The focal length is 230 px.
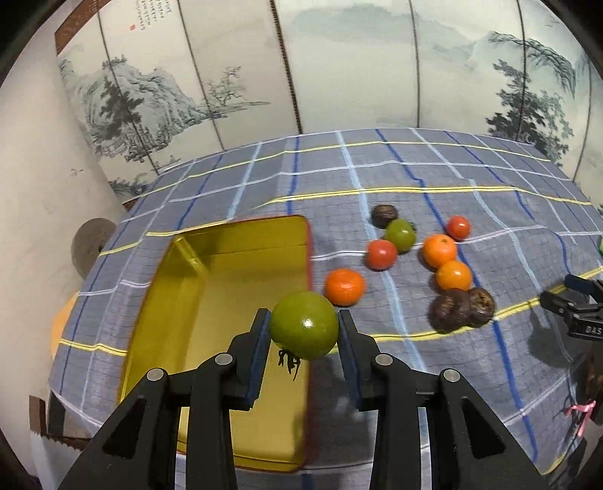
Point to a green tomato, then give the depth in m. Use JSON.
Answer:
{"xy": [303, 325], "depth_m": 0.102}

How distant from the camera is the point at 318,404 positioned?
0.530ft

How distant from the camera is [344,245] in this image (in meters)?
0.273

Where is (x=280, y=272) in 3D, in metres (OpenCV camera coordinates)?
(-0.025, 0.019, 0.263)

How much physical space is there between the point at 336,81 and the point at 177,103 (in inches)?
32.06

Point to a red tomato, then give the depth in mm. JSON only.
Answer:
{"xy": [458, 227], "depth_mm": 234}

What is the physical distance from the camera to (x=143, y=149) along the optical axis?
3.463 ft

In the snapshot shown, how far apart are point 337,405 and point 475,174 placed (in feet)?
1.498

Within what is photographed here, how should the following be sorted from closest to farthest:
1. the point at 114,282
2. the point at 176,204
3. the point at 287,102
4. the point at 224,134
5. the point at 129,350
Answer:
the point at 129,350 < the point at 114,282 < the point at 176,204 < the point at 287,102 < the point at 224,134

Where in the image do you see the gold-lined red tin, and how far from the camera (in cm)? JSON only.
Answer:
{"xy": [241, 271], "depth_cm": 27.2}

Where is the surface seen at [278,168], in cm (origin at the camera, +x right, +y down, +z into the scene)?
(-4.8, -17.4, 44.0)

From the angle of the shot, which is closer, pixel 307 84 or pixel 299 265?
pixel 299 265

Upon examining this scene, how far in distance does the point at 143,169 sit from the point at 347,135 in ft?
4.371

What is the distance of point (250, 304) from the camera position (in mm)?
241

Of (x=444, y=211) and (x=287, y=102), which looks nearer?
(x=444, y=211)

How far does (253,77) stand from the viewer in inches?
28.64

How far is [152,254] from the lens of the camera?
32.6 centimetres

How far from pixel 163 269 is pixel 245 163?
1.139 ft

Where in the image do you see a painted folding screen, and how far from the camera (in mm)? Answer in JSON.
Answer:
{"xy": [339, 68], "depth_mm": 637}

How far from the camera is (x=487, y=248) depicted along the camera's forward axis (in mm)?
229

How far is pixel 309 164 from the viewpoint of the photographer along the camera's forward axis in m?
0.430
